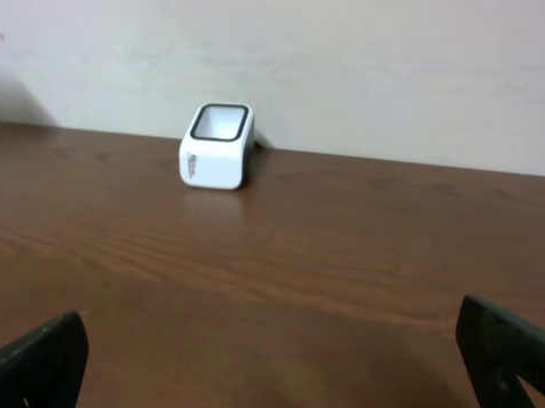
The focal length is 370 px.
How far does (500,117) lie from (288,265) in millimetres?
396

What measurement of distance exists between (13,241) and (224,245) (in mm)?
239

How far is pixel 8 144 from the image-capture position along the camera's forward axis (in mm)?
651

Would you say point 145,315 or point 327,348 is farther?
point 145,315

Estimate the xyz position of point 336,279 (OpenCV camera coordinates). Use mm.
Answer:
(62, 73, 360)

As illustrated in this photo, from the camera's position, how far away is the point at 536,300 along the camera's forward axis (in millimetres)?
339

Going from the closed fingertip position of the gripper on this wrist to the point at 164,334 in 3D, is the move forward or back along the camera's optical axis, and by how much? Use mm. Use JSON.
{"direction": "forward", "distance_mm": 204}

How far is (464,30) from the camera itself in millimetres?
493

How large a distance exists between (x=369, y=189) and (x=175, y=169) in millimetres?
292

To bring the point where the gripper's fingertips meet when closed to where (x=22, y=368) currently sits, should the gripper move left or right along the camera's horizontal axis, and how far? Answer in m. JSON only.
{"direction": "left", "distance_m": 0.044}

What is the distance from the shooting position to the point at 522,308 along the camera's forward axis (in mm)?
331

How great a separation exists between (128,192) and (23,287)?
191 mm

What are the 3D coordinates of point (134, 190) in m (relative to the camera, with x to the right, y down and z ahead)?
(-0.192, -0.018, 0.506)

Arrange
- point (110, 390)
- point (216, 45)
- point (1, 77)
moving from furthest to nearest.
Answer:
1. point (1, 77)
2. point (216, 45)
3. point (110, 390)

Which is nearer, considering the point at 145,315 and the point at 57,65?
the point at 145,315

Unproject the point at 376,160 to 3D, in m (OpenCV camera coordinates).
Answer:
(0.169, -0.071, 0.604)

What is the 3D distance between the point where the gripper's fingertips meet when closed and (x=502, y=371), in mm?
53

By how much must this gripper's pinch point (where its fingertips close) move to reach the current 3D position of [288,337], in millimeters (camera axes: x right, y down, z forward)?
(16, 74, 205)

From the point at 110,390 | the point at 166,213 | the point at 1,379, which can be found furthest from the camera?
the point at 166,213

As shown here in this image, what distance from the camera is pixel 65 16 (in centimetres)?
61.7

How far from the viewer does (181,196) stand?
0.495m

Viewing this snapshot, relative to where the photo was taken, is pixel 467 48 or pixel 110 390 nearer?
pixel 110 390

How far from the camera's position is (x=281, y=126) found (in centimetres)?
62.0

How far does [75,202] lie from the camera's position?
18.89 inches

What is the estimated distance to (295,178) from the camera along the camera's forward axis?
545mm

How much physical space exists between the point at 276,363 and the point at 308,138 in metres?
0.415

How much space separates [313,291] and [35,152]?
55.3cm
